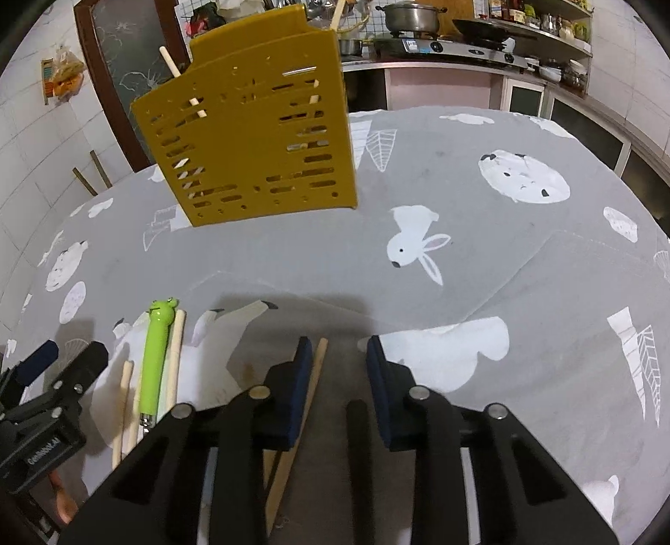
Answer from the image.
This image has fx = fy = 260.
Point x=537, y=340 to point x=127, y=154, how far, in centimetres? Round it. 192
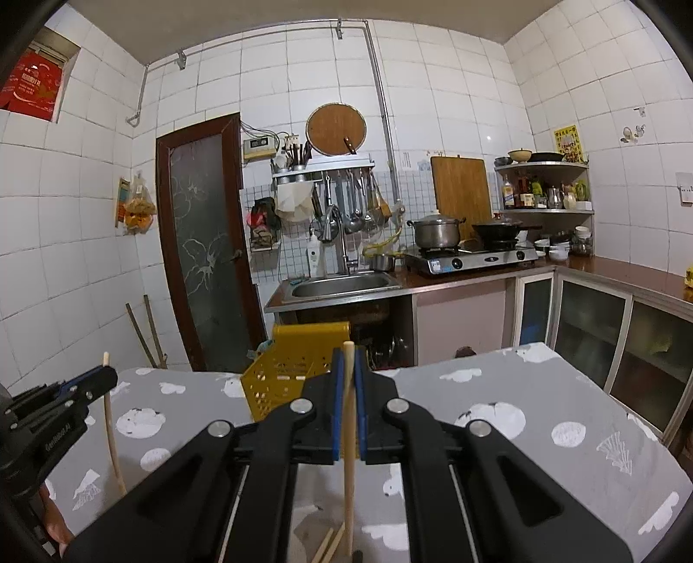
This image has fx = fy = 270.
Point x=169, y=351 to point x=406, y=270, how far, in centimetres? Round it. 175
